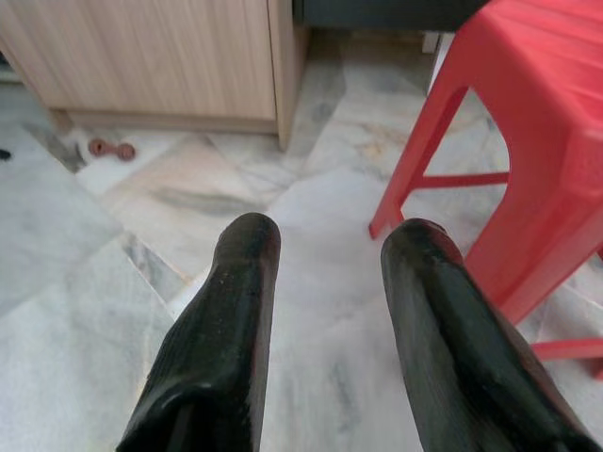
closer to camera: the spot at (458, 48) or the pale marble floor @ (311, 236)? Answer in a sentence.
Looking at the spot at (458, 48) and the pale marble floor @ (311, 236), the camera sits closer to the spot at (458, 48).
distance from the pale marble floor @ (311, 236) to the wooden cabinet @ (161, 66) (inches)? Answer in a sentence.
The real-world distance between the pale marble floor @ (311, 236) and the wooden cabinet @ (161, 66) is approximately 18.4 inches.
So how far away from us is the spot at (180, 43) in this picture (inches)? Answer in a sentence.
The spot at (180, 43) is at a depth of 29.0 inches.
